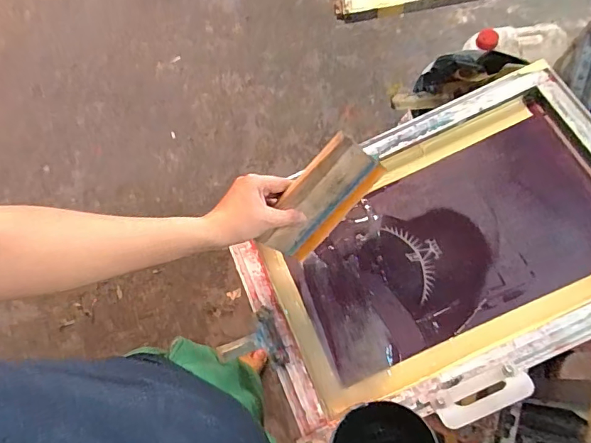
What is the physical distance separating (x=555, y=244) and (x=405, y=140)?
26.2 centimetres

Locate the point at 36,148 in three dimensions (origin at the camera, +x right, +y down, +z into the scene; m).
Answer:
(-0.910, -0.258, 1.606)

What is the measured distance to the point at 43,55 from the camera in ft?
5.650

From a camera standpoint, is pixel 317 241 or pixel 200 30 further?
pixel 200 30

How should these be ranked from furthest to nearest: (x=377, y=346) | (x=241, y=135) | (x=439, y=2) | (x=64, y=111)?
(x=64, y=111) > (x=241, y=135) > (x=439, y=2) > (x=377, y=346)

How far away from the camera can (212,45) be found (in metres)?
1.670

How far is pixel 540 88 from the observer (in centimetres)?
70.1

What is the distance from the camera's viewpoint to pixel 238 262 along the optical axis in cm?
69.9

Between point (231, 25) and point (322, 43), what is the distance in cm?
35.1

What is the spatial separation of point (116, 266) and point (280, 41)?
1565 mm

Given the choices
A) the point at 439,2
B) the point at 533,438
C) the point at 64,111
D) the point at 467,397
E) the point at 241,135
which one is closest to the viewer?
the point at 467,397

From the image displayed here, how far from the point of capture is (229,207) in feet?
1.805

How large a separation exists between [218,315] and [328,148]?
922mm

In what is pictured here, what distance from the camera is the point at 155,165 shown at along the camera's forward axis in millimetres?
1478

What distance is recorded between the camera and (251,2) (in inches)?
69.08

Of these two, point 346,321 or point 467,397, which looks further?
point 346,321

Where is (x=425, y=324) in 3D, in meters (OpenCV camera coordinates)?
(0.184, 0.145, 0.645)

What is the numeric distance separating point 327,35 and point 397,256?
1.300 metres

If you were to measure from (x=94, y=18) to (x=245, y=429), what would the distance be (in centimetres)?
186.4

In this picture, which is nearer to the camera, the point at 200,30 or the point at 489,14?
the point at 489,14

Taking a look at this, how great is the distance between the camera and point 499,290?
2.107 ft

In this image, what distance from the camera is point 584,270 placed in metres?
0.625

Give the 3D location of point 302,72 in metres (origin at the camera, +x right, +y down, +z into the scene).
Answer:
(0.027, -0.542, 1.664)
